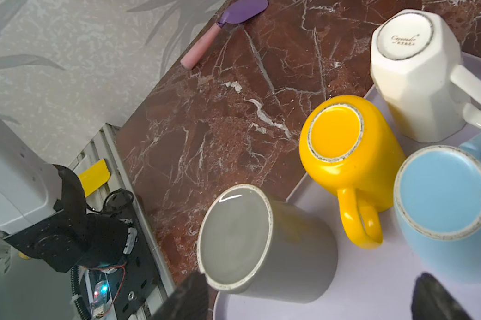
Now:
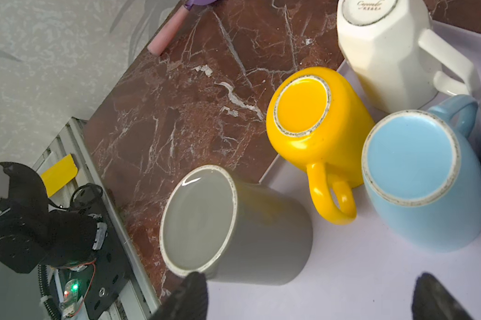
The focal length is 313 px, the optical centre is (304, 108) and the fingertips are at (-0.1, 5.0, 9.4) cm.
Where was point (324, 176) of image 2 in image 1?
[355, 201]
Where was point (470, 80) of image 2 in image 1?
out of view
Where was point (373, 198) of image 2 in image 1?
[403, 226]
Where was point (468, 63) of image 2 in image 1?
out of view
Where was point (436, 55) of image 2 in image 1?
[467, 90]
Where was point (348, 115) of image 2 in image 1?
[379, 145]
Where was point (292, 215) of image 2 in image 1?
[318, 235]
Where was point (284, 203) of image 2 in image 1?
[311, 222]
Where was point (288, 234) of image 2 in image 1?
[314, 253]
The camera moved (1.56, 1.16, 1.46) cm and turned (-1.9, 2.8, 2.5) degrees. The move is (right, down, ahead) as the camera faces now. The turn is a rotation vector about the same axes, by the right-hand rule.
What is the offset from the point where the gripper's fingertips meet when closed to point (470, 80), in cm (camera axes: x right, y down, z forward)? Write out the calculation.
Same point in image 1: out of view, so can't triangulate
Estimated depth ≈ 25.2 cm
Right of the camera ≈ 13.4 cm
Down from the camera ≈ -2.1 cm
From the fingertips = (right, down, depth) - fingertips = (13.4, -2.1, 25.2) - (-0.1, 5.0, 9.4) = (13.5, -7.1, 15.8) cm
Is that point where the fingertips would close? no
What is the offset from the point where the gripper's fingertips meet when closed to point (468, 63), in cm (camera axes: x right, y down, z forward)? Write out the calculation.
Same point in image 1: out of view, so can't triangulate
Estimated depth ≈ 24.7 cm
Right of the camera ≈ 13.0 cm
Down from the camera ≈ -3.3 cm
From the fingertips = (right, down, depth) - fingertips = (13.0, -3.3, 24.7) - (-0.1, 5.0, 9.4) = (13.1, -8.3, 15.3) cm
Is that point where the fingertips would close? no
